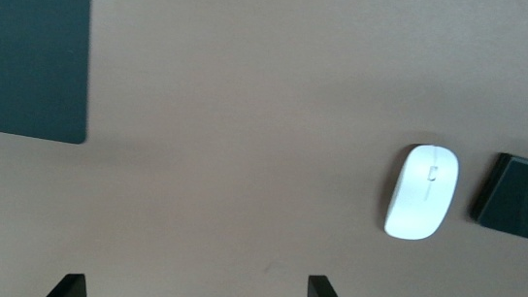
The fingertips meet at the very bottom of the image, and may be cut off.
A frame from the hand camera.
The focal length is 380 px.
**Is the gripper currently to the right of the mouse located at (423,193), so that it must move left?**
No

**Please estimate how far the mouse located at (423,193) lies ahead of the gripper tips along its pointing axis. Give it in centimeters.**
23.3 centimeters

